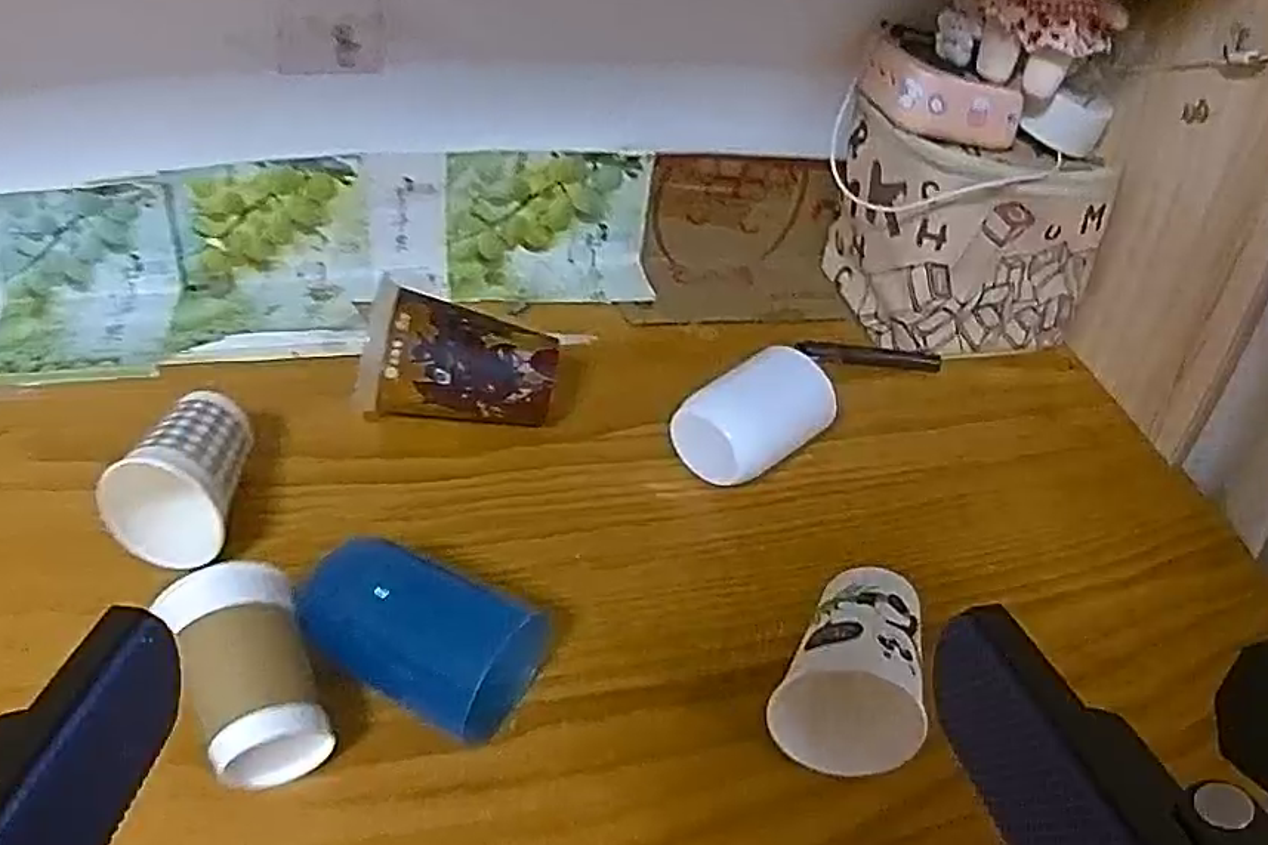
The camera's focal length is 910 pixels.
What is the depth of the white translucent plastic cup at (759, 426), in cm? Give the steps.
True size ≈ 6.1 cm
Endpoints: (726, 373), (780, 460)
Apparent size = sqrt((780 - 726)^2 + (460 - 373)^2) = 102 px
Depth = focal length * true size / apparent size = 910 * 6.1 / 102 = 54.4 cm
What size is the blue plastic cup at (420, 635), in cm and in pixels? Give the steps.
True size ≈ 11.1 cm
Endpoints: (308, 579), (527, 689)
Apparent size = sqrt((527 - 308)^2 + (689 - 579)^2) = 245 px
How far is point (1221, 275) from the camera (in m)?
0.518
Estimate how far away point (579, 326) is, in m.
0.669
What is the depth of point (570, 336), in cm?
66.0
